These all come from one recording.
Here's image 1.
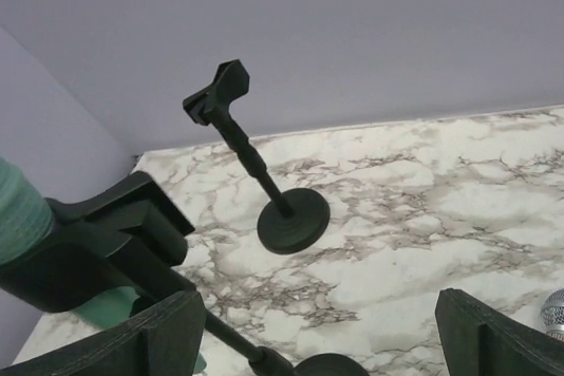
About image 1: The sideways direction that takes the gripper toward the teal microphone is left.
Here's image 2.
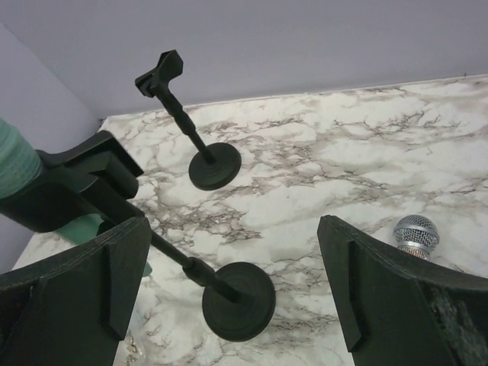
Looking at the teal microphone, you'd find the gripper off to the right in this shot.
